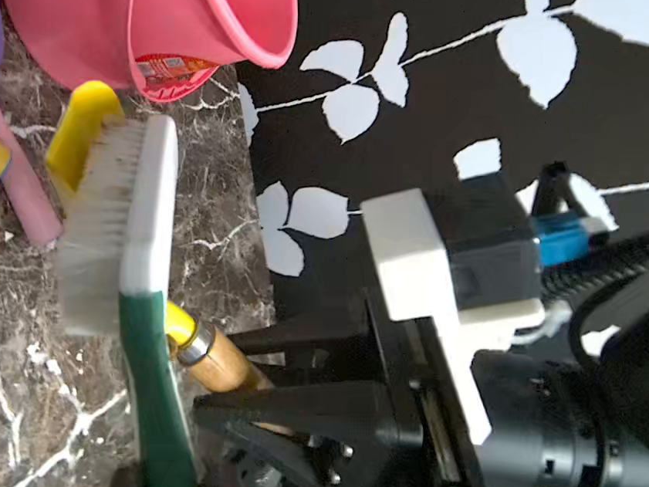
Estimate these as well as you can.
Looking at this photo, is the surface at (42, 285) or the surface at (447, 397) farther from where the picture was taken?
The surface at (42, 285).
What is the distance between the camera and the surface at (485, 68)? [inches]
Around 29.7 inches.
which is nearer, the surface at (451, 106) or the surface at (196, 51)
The surface at (196, 51).
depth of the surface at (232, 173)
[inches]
Around 27.7 inches.
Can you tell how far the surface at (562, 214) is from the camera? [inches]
Around 7.9 inches.
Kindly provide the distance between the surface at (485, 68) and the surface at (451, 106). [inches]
Around 2.2 inches.
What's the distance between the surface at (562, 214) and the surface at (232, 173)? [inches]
Around 21.6 inches.
